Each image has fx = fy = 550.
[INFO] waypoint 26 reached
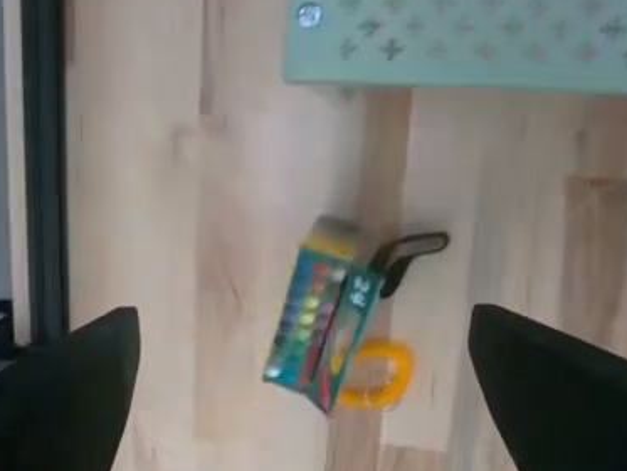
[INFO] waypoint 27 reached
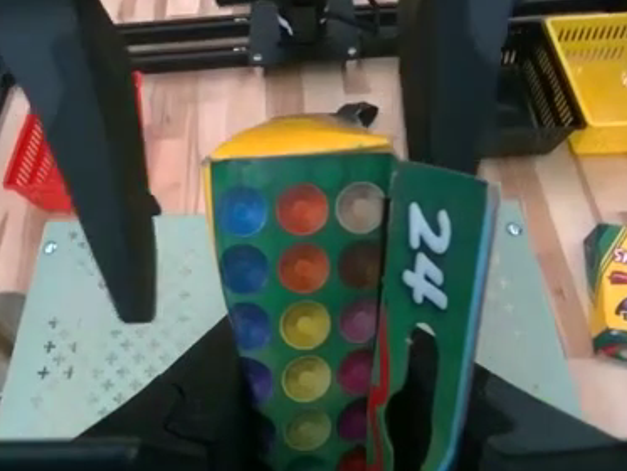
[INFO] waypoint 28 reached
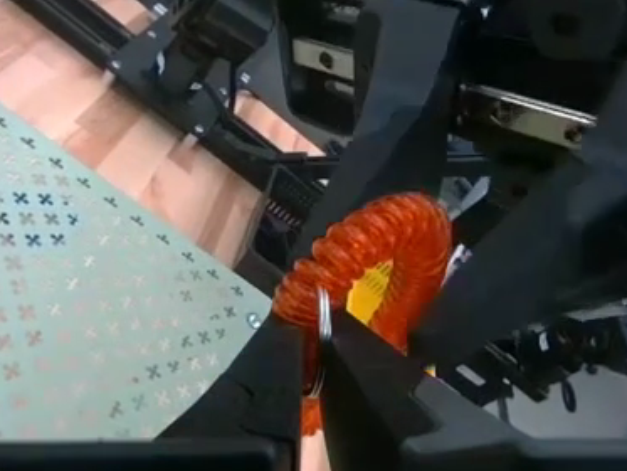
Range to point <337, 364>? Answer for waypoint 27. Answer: about 80 millimeters
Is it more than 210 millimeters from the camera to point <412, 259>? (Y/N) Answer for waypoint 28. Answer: N
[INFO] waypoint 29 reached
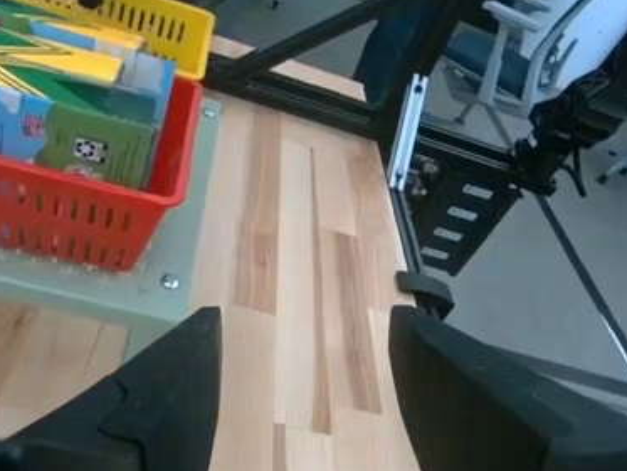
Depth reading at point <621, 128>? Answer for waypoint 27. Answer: about 517 millimeters
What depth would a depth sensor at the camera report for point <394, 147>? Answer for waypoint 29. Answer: about 725 millimeters
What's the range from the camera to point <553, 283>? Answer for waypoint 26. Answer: about 341 millimeters
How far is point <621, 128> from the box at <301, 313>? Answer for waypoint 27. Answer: about 532 millimeters
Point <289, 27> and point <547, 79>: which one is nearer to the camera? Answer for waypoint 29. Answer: point <547, 79>
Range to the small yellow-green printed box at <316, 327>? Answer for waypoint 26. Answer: about 260 millimeters
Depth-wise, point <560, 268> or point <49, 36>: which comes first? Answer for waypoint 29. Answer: point <49, 36>
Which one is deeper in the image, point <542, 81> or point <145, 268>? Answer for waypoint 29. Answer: point <542, 81>
